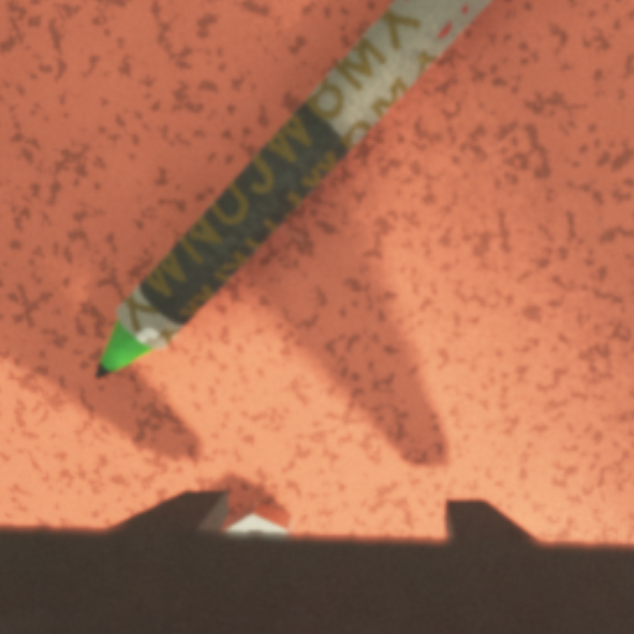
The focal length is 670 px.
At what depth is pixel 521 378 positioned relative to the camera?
0.411ft

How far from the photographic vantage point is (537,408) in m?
0.126

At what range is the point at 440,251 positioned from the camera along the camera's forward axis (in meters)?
0.124

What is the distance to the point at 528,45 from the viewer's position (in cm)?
11.8

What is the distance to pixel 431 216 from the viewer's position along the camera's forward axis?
0.124m

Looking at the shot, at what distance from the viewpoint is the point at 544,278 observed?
122mm

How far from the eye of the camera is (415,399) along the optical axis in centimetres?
12.8

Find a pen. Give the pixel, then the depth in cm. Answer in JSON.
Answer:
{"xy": [392, 54], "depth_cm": 11.1}

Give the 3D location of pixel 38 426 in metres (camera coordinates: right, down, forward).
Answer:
(-0.053, 0.023, 0.139)

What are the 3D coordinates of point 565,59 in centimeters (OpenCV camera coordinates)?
(4.3, -4.3, 11.7)

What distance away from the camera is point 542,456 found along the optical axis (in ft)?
0.416
